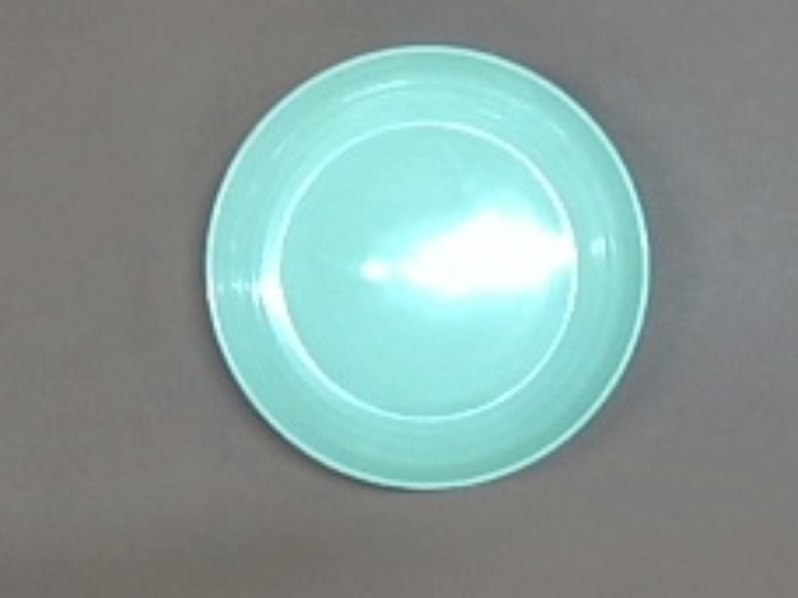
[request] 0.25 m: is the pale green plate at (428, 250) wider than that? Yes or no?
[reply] No.
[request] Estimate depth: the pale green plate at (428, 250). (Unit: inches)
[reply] 24.5
